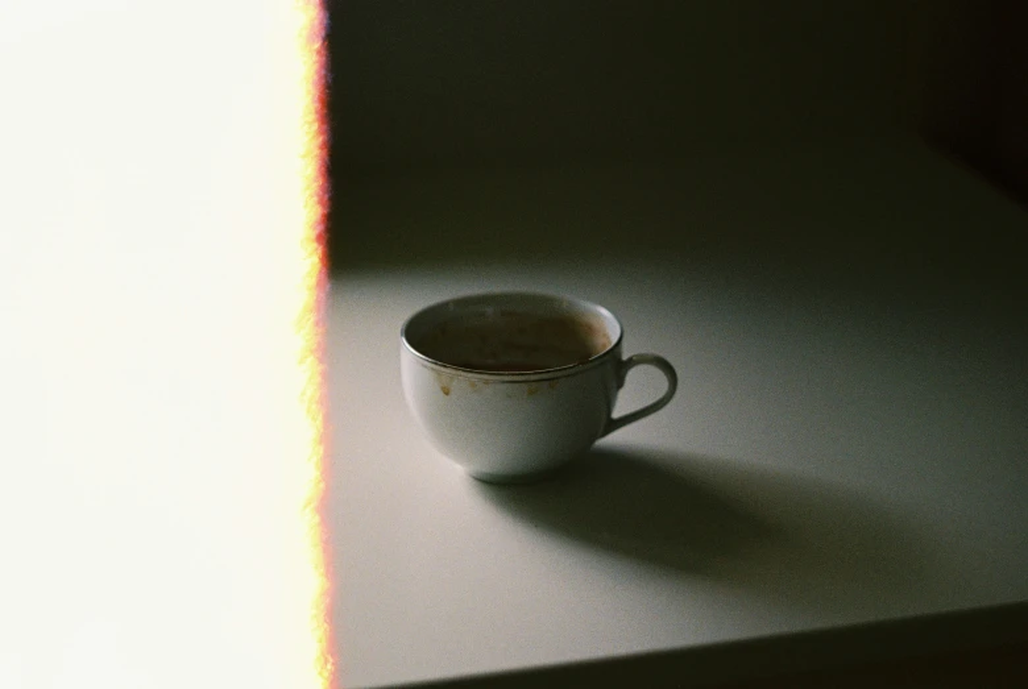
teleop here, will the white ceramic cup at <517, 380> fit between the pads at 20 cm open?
yes
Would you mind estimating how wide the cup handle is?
2.5 cm
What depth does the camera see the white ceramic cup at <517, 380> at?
70.6 cm
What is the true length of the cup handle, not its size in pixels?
4.3 cm
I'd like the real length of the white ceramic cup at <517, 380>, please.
11.2 cm
